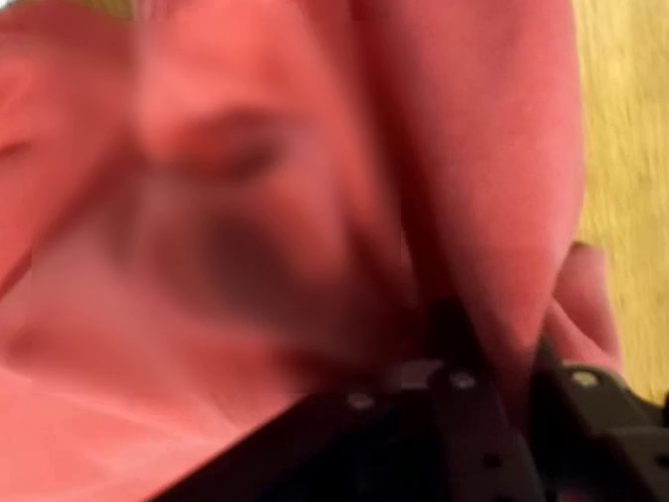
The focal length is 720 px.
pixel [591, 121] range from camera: 0.413 m
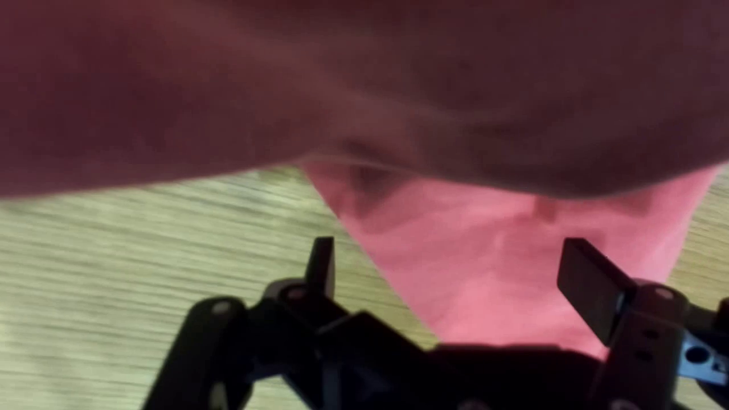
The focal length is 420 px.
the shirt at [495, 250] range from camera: 0.195 m
